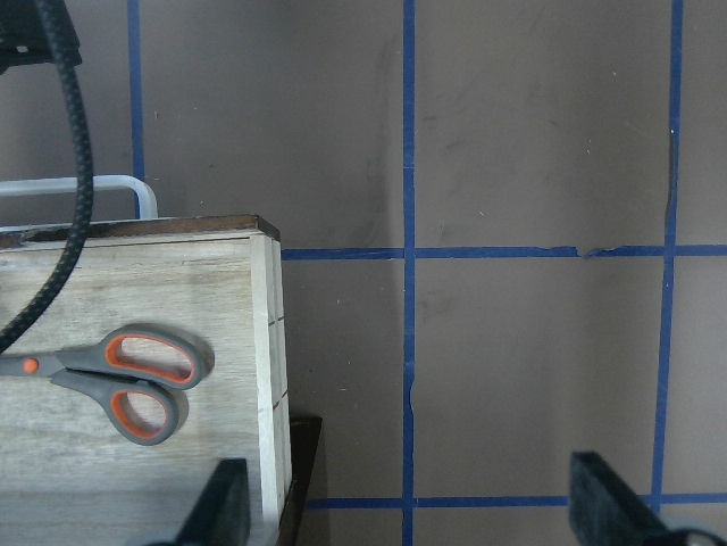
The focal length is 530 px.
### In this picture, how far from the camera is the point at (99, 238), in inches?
I'd estimate 12.1 in.

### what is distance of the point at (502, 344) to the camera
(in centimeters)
That's 48.9 cm.

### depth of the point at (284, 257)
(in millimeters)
481 mm from the camera.

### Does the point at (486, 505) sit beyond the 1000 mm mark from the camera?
Nope.

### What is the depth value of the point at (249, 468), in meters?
Depth: 0.371 m.

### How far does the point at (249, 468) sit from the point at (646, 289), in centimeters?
Close to 37.9 cm.

